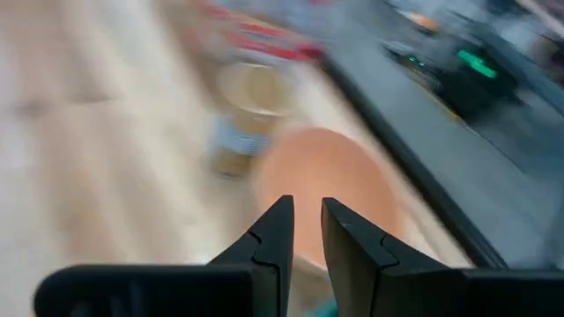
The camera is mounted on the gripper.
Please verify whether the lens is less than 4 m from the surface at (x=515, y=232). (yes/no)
yes

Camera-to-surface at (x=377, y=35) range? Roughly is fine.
The camera's distance to the surface at (x=377, y=35) comes out to 2.8 m.

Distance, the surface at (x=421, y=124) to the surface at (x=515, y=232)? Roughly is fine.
distance from the surface at (x=421, y=124) to the surface at (x=515, y=232) is roughly 1.0 m

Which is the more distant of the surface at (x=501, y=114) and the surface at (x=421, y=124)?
For the surface at (x=501, y=114) versus the surface at (x=421, y=124), the deeper object is the surface at (x=501, y=114).

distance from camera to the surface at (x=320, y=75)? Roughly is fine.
The estimated depth of the surface at (x=320, y=75) from the camera is 0.5 m.

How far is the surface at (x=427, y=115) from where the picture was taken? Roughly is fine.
The surface at (x=427, y=115) sits 2.3 m from the camera.

